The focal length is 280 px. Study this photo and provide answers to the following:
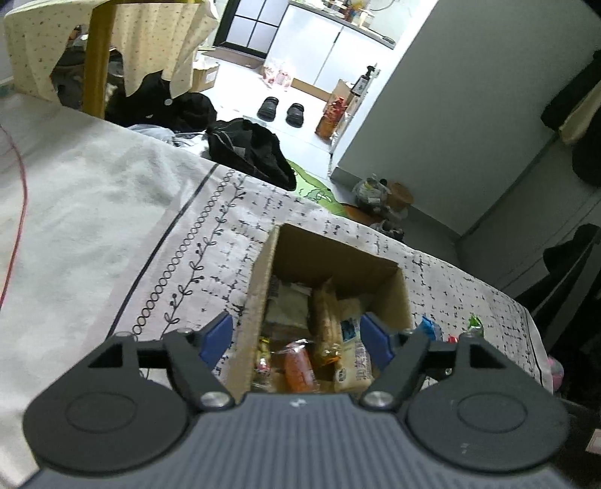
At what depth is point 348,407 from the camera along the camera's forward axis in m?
0.06

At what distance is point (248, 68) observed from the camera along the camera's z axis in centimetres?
215.5

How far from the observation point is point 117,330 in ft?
0.76

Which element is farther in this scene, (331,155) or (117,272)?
(331,155)

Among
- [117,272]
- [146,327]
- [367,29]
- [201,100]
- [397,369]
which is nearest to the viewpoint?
[397,369]

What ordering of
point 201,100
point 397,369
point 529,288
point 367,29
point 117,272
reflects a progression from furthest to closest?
point 367,29
point 201,100
point 529,288
point 117,272
point 397,369

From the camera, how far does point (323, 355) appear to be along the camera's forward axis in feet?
0.91

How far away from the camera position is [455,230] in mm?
1530

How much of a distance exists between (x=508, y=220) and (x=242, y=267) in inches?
58.63

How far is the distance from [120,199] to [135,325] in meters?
0.20

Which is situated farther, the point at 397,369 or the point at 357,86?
the point at 357,86

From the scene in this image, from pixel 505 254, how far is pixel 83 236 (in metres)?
1.60

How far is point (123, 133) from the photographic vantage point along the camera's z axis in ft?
1.33

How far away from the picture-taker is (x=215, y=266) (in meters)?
0.34

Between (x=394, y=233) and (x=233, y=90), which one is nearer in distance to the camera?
(x=394, y=233)

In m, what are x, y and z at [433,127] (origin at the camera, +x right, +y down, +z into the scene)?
(0.654, -0.594, 1.138)

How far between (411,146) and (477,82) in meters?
0.49

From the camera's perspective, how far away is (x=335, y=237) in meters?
0.45

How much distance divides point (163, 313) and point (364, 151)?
50.38 inches

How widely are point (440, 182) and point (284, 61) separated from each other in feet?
5.48

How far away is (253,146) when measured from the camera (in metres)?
1.03

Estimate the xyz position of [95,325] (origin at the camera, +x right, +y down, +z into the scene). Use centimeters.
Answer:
(-20.8, 7.6, 22.6)

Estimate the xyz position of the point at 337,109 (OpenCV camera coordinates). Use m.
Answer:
(0.246, -0.864, 1.540)
